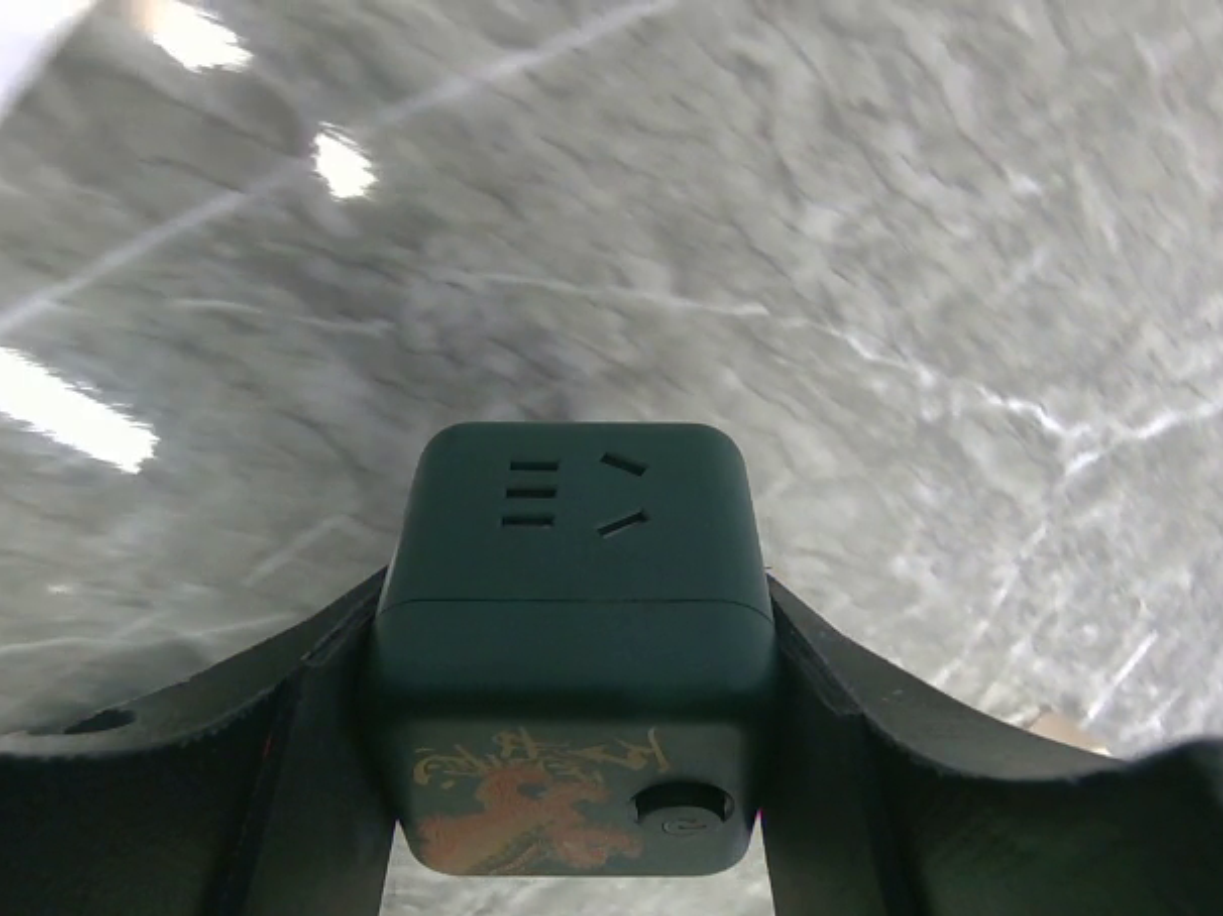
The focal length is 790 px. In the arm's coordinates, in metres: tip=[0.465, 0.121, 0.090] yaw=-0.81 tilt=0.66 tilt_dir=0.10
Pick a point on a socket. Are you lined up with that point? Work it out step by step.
Socket: at (574, 666)
Where the gripper would land if it went straight down: (587, 583)
Offset right in the picture ≈ -0.019 m
Offset up in the picture ≈ 0.013 m, ignoring height (the point only appears below the landing spot because of the viewpoint)
Picture right, in the arm's axes = (cos(yaw), sin(yaw)) = (cos(-0.81), sin(-0.81)) = (0.689, -0.724)
Picture up, in the arm's axes = (-sin(yaw), cos(yaw)) = (0.724, 0.689)
Move = offset right × picture right + offset up × picture up = -0.019 × (0.689, -0.724) + 0.013 × (0.724, 0.689) = (-0.004, 0.023) m
Goal = tip + move = (0.465, 0.121) + (-0.004, 0.023) = (0.461, 0.144) m
Distance to move = √((-0.004)² + 0.023²) = 0.023 m
Lined up (within 0.02 m)? 0.023 ≥ 0.02, so no
